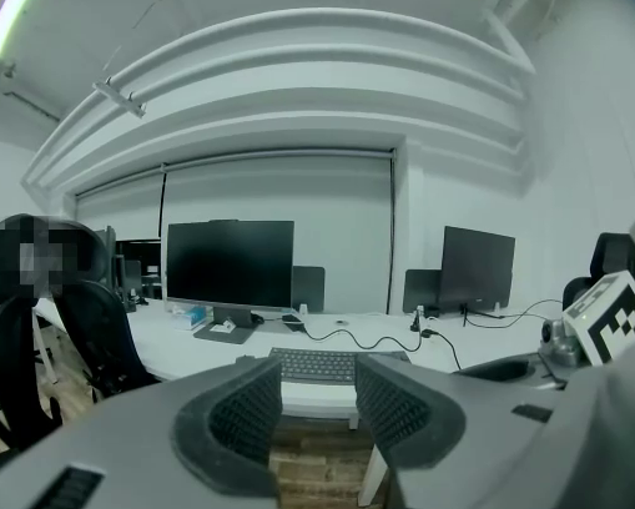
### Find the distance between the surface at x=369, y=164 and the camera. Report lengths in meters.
1.188 m

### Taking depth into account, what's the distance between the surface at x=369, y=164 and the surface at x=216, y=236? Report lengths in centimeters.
105.2 cm

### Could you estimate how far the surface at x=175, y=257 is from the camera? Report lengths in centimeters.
66.1 cm

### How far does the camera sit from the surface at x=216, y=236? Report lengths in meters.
0.657 m

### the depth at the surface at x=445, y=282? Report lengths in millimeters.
765 mm

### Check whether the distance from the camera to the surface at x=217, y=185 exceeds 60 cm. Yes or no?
yes

